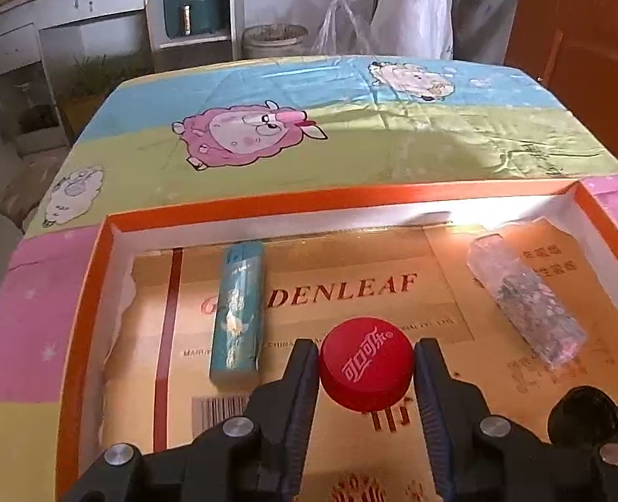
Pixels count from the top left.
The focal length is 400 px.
1. How far back from the lens is the tray at (92,274)? Use cm. Roughly is fine. Format: JSON
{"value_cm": 18}
2. How far back from the lens is the spot at (476,283)? Use cm. Roughly is fine. Format: JSON
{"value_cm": 20}
3. How far back from the lens is the spot at (491,317)? Use cm. Roughly is fine. Format: JSON
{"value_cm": 19}
4. How far back from the lens is the desk at (372,118)? Use cm. Roughly is fine. Format: JSON
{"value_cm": 33}
5. How far back from the lens is the spot at (389,79)? Use cm. Roughly is fine. Format: JSON
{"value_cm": 40}
6. How far back from the lens is the spot at (31,319)? Use cm. Roughly is fine. Format: JSON
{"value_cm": 20}
7. Estimate how far from the lens the spot at (444,74) is. Use cm. Roughly is fine. Format: JSON
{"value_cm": 42}
